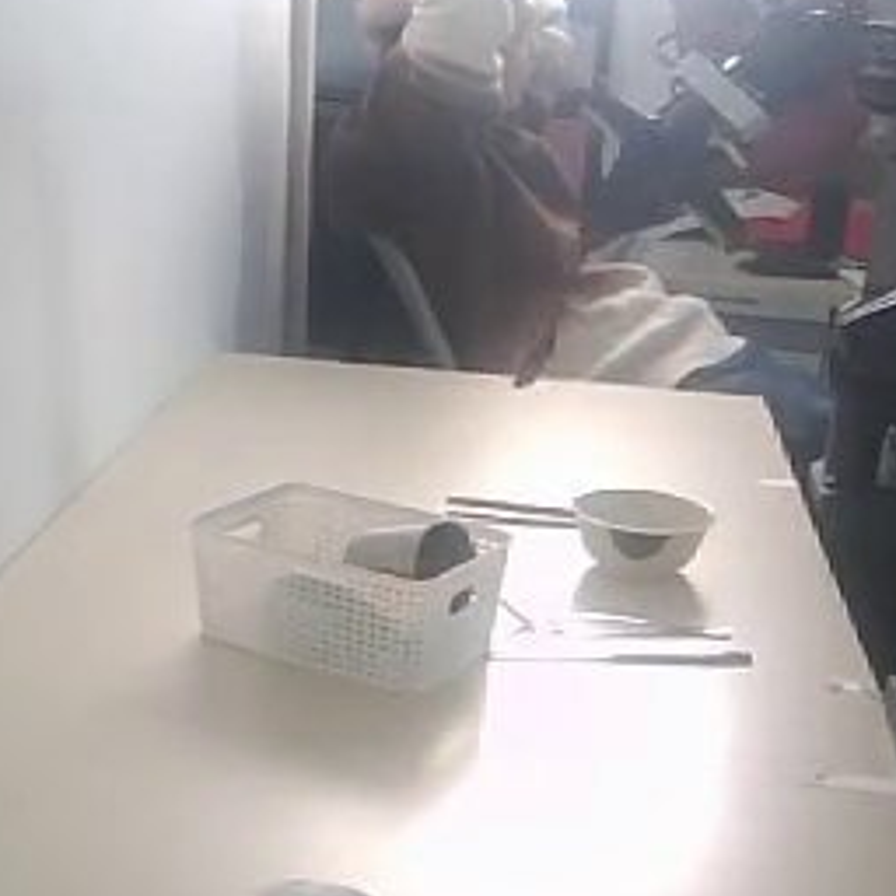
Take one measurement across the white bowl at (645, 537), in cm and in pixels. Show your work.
Physical span ≈ 9.1 cm
Opposite edges: (582, 535), (705, 535)
Span in the image = 705 - 582 = 123 px
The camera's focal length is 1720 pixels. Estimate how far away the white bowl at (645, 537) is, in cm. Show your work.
Depth = focal length * physical span / span in the image = 1720 * 9.1 / 123 = 127.3 cm
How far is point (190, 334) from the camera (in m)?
1.705
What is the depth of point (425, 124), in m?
2.057
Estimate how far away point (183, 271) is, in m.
1.644
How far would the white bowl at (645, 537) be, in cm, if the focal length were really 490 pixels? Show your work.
Depth = focal length * physical span / span in the image = 490 * 9.1 / 123 = 36.3 cm
